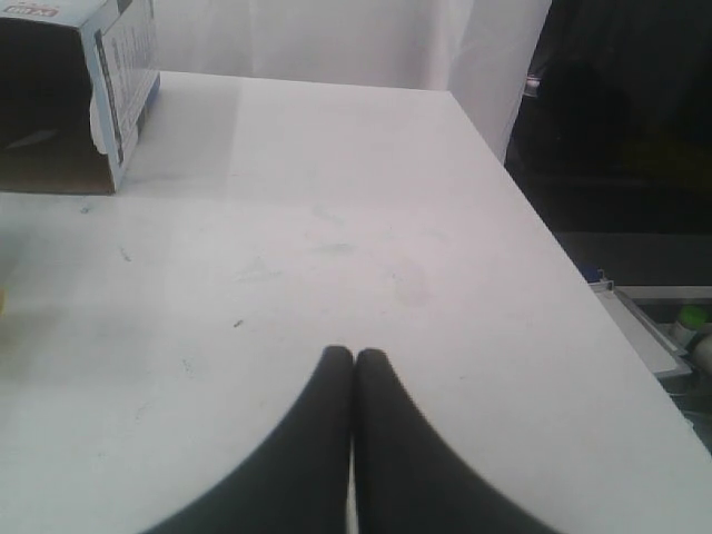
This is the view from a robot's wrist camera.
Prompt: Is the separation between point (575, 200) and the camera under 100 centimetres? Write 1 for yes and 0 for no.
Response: 0

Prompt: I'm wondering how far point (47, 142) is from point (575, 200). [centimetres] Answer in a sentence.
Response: The direct distance between point (575, 200) and point (47, 142) works out to 216.8 centimetres.

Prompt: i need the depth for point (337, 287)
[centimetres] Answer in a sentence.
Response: Relative to the camera, point (337, 287) sits at a depth of 40.3 centimetres.

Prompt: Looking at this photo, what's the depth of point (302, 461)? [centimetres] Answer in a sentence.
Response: The distance from the camera to point (302, 461) is 7.4 centimetres.

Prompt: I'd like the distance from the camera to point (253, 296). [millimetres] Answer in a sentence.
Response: The range from the camera to point (253, 296) is 383 millimetres.

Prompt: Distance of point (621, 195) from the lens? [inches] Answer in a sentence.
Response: Point (621, 195) appears at a camera distance of 86.9 inches.

